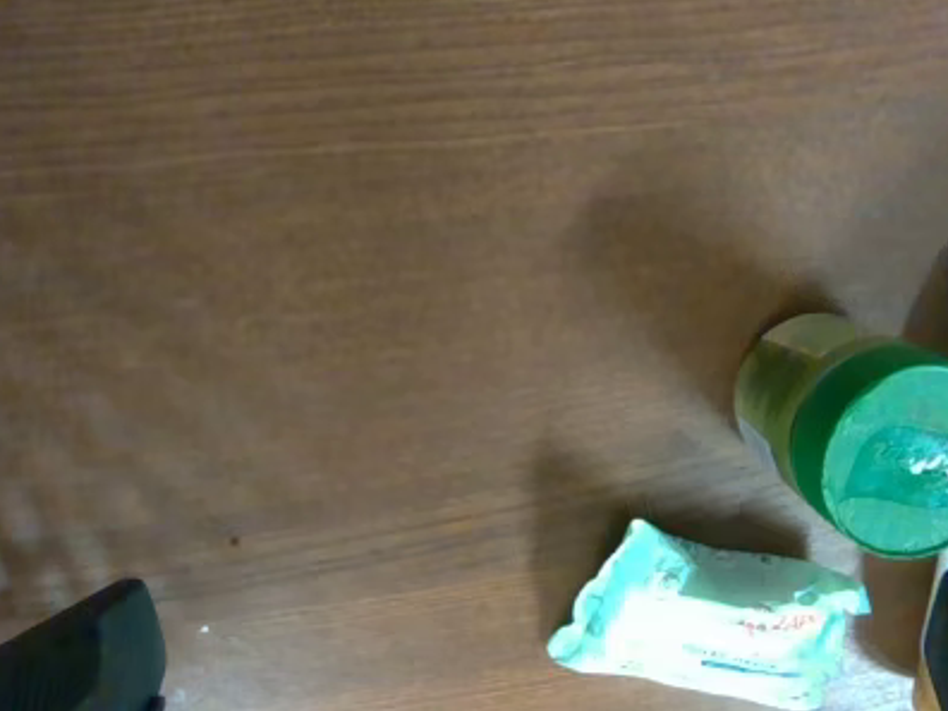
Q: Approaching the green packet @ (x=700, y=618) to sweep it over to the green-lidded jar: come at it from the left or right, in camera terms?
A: Left
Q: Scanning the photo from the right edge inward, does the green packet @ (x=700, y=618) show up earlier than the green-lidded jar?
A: No
